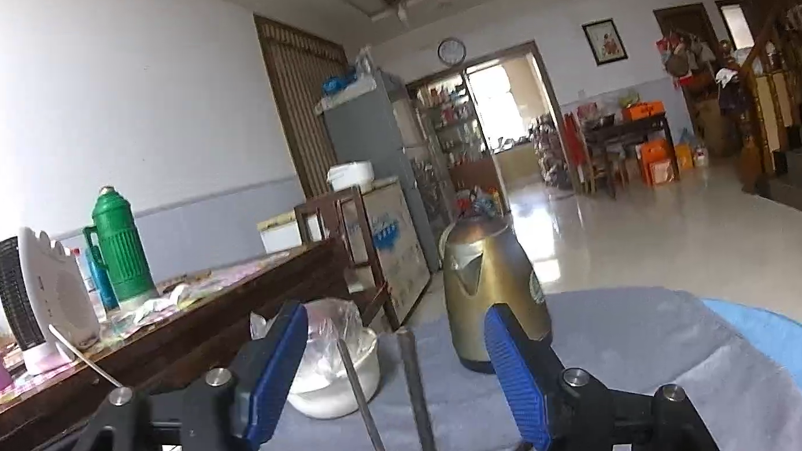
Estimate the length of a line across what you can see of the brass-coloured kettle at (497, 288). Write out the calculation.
Actual span ≈ 13.8 cm
Edges: (444, 304), (538, 277)
Span in pixels = √((538 - 444)² + (304 - 277)²) = 98 px
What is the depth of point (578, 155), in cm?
378.2
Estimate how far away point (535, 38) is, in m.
3.762
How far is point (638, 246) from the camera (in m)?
1.918
